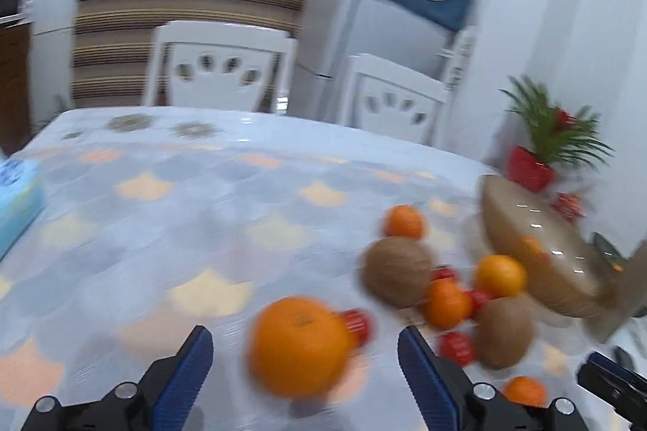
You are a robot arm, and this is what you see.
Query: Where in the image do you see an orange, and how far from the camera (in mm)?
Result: <301, 346>, 138 mm
